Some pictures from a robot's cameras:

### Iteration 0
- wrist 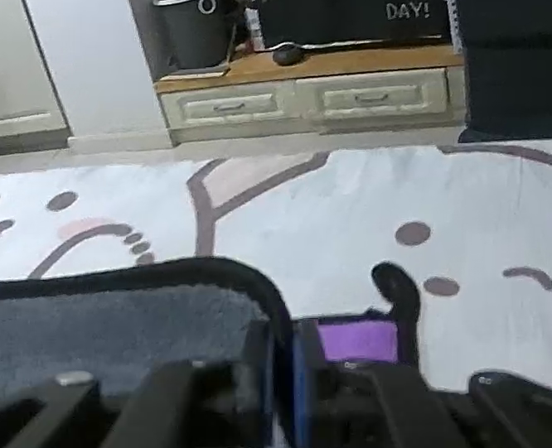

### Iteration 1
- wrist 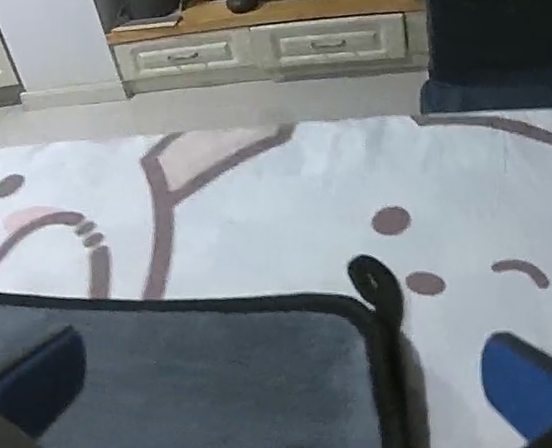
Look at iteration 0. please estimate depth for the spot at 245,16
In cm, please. 211.3 centimetres
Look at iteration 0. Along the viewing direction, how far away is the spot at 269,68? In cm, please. 200.4 centimetres
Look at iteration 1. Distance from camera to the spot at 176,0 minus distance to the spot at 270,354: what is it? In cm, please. 173.0 centimetres
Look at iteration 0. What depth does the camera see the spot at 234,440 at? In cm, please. 9.3 centimetres
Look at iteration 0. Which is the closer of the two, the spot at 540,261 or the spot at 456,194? the spot at 540,261
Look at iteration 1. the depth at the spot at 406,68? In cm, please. 186.8 centimetres
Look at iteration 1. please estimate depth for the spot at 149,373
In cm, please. 25.0 centimetres
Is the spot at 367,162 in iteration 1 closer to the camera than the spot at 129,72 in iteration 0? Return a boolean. true
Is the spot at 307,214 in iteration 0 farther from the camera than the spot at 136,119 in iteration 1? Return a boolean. false
